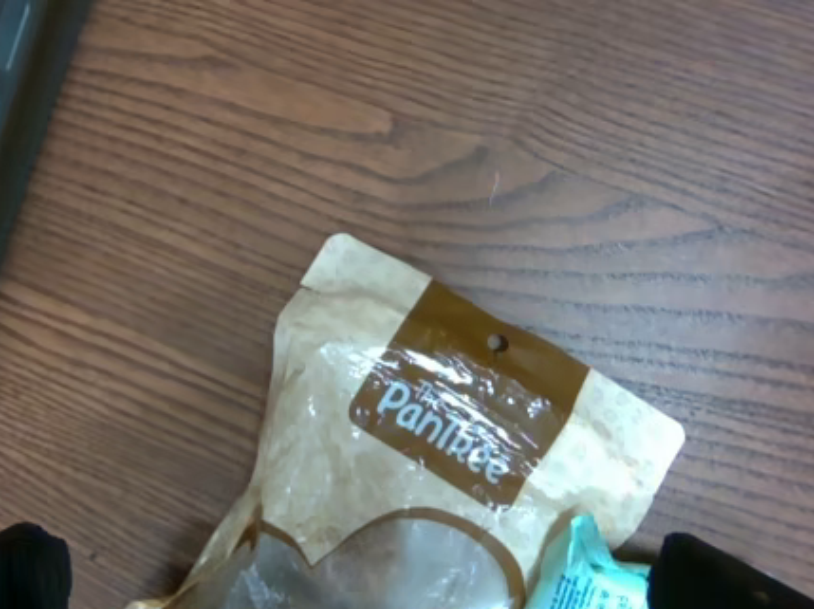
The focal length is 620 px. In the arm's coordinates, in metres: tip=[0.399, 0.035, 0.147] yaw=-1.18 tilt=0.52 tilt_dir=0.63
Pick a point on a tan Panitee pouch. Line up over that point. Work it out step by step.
Tan Panitee pouch: pixel (450, 437)
Going straight down, the gripper lands at: (397, 452)
Error right in the image ≈ 0.019 m
Error up in the image ≈ 0.005 m
Image right, in the arm's axes = (cos(yaw), sin(yaw)) = (cos(-1.18), sin(-1.18)) = (0.381, -0.925)
Image up, in the arm's axes = (-sin(yaw), cos(yaw)) = (0.925, 0.381)
Move = error right · image right + error up · image up = 0.019 · (0.381, -0.925) + 0.005 · (0.925, 0.381) = (0.012, -0.016) m
Goal = tip + move = (0.399, 0.035) + (0.012, -0.016) = (0.411, 0.019) m
Length of the move = √(0.012² + (-0.016)²) = 0.02000 m
Already lined up (within 0.02 m)? 0.02000 ≥ 0.02, so no
